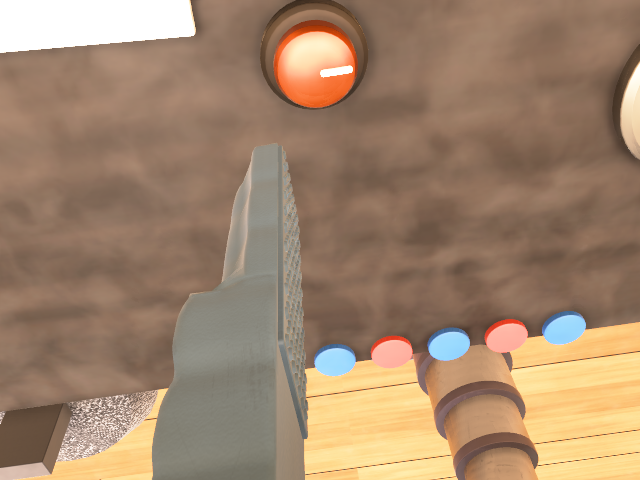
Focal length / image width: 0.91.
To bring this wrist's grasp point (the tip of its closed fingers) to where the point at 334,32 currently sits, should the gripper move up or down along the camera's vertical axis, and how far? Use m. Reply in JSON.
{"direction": "up", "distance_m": 0.095}

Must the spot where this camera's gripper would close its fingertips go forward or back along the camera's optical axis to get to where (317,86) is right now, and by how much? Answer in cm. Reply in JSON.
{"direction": "forward", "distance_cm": 12.8}

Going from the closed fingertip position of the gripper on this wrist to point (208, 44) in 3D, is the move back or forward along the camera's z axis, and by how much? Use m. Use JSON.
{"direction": "forward", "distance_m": 0.145}

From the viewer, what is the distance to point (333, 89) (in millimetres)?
333

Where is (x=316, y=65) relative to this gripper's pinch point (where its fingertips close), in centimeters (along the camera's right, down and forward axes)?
(0.7, -7.8, 12.1)

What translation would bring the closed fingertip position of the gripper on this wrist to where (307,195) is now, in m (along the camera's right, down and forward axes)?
(0.001, -0.013, 0.211)

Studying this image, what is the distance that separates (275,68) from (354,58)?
4.5cm

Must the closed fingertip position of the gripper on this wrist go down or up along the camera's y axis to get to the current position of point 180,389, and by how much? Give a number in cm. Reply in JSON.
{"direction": "down", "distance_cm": 4.7}

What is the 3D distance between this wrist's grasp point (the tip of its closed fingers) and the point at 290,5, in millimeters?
173

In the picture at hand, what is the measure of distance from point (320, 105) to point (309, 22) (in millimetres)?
46

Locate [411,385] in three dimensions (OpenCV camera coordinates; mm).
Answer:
(266, 422, 1702)

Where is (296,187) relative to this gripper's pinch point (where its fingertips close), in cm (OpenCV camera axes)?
(-0.7, -1.8, 20.7)

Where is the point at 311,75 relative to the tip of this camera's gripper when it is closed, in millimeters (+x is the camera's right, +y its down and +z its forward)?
(5, -73, 124)

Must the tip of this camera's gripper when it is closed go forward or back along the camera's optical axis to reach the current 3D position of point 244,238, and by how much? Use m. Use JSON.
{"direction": "back", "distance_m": 0.045}

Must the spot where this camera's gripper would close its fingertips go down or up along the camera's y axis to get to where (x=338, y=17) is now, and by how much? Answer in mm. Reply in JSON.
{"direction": "up", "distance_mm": 106}

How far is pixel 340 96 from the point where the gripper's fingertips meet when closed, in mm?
152

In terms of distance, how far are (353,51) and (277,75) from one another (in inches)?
1.75

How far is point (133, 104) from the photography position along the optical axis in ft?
1.203

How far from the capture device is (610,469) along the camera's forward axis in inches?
80.04

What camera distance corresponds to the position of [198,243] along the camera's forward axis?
1.421 feet
